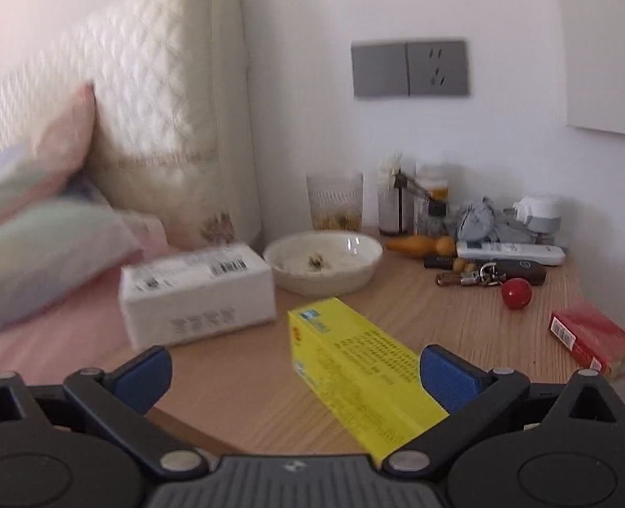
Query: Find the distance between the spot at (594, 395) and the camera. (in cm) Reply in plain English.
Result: It's about 7.3 cm away.
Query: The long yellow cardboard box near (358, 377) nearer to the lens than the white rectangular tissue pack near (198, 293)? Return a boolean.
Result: True
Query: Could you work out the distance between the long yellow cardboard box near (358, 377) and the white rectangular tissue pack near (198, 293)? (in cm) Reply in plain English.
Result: It's about 16.8 cm.
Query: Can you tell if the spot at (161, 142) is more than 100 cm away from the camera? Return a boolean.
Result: False
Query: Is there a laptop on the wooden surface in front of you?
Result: No, there is no laptop on the wooden surface.
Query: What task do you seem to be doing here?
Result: I seem to be reaching toward the yellow box on the table with an open gripper, perhaps to pick it up.
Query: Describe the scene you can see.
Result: A wooden tabletop beside a bed holds a white box, a yellow box, a shallow white bowl, a glass and a red box. Toward the back are bottles, a small red ball, a white plug-in device and other small items against a white wall with a grey socket panel. Pillows and a quilted cream headboard or cushion are on the left.
